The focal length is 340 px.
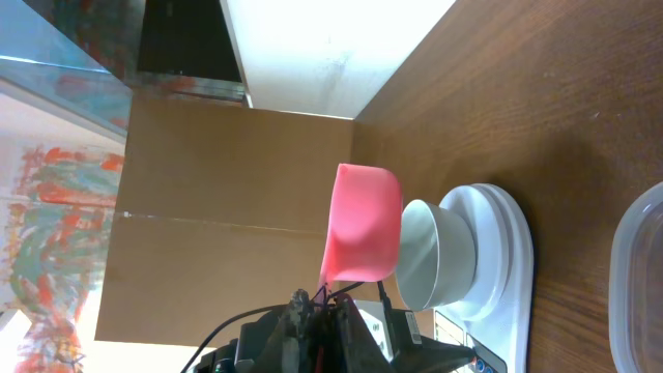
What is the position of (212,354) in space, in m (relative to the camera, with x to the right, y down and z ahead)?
(-0.132, 0.193, 0.382)

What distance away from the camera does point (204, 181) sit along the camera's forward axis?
3.679 ft

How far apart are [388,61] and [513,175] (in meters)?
0.476

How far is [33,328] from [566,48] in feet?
9.915

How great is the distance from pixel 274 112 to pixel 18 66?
3.574 ft

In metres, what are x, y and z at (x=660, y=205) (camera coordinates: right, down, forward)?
(0.146, 0.009, 0.147)

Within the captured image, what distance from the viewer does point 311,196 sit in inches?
45.78

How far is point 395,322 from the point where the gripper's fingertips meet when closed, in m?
0.227

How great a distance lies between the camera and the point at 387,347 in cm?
28.7

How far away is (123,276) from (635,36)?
1.259m

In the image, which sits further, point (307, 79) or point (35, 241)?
point (35, 241)

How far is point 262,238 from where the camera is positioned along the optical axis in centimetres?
112.7

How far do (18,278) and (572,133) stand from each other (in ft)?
9.846

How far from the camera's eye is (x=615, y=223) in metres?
0.237

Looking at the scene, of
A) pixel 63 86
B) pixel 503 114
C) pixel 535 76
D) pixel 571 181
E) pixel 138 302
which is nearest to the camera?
pixel 571 181

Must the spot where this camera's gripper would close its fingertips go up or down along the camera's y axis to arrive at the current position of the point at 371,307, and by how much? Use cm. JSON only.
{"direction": "down", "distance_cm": 8.1}

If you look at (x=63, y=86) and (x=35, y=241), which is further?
(x=35, y=241)

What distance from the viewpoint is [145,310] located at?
105.6 cm

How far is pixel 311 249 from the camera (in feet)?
3.762

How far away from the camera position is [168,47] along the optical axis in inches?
46.36

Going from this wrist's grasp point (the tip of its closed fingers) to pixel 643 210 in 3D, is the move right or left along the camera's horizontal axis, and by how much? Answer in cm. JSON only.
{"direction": "right", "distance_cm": 14.3}

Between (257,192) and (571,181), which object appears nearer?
(571,181)

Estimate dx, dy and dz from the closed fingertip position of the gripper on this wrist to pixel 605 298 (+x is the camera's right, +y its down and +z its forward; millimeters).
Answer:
(199, 46, 144)

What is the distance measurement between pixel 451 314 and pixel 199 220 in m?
0.913

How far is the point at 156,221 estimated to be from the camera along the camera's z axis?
3.575ft

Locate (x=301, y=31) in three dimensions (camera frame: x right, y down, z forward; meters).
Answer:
(-0.053, -0.305, 0.662)

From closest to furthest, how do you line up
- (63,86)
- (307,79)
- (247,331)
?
(247,331) < (307,79) < (63,86)
